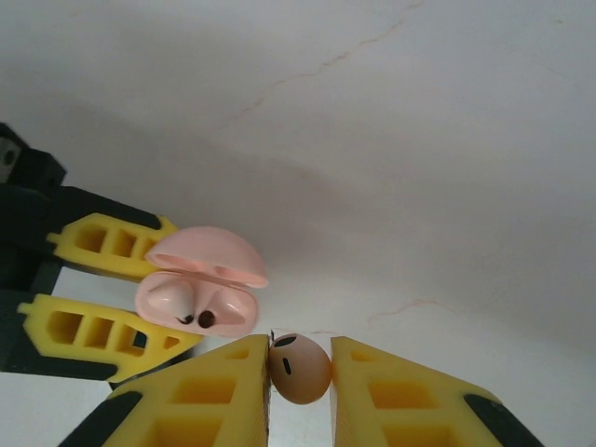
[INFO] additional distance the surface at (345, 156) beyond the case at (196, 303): 9.0 centimetres
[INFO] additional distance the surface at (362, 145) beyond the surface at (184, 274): 8.7 centimetres
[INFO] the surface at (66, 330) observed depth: 13.1 centimetres
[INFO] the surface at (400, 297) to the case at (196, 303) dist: 12.0 centimetres
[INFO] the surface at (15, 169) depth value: 14.7 centimetres
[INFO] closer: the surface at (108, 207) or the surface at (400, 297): the surface at (108, 207)
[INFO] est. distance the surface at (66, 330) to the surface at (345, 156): 17.2 centimetres
